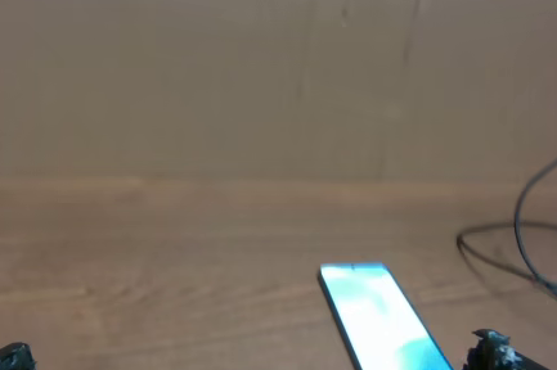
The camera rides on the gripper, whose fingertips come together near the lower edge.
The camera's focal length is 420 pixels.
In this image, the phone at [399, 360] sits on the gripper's right.
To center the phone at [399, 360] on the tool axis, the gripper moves 129 mm right and 179 mm down.
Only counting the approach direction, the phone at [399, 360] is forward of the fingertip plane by 180 mm.
